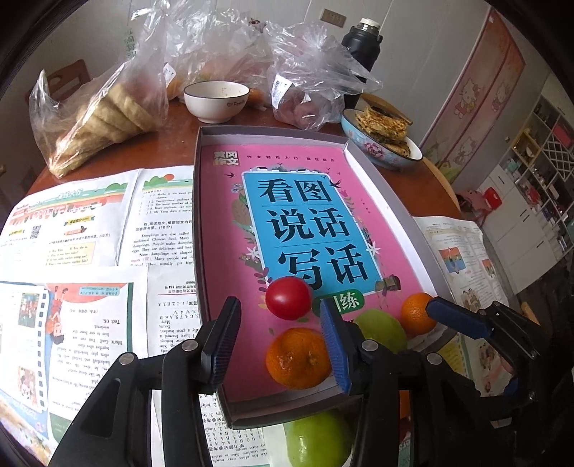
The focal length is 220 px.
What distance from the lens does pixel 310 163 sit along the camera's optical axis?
0.287 meters

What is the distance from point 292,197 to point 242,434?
0.746 ft

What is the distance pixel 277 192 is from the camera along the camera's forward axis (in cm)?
24.0

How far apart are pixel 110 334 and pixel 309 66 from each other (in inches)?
17.57

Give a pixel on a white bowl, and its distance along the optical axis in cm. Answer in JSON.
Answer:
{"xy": [216, 100], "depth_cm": 27.1}

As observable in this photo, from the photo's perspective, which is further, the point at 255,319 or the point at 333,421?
the point at 255,319

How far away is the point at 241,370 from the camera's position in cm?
13.2

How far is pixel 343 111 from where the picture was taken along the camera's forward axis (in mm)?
370

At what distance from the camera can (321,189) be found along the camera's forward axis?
0.858 feet

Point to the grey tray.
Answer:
[201,230]

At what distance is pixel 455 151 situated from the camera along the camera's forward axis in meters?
1.410

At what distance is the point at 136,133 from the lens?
0.256 m

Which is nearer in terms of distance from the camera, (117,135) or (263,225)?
(263,225)

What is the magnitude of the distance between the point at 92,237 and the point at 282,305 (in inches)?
7.89

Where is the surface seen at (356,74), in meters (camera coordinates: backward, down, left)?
(-0.333, -0.348, -0.149)

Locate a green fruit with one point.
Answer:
(318, 440)

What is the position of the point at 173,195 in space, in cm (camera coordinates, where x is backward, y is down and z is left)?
(-21.6, -5.4, 11.9)

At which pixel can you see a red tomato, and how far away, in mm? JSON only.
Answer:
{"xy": [287, 298], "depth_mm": 143}

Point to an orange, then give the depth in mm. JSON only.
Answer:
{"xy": [297, 357], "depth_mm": 113}

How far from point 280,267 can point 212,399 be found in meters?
0.120

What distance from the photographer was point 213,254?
0.581ft

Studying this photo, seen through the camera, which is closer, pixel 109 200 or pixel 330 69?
pixel 109 200
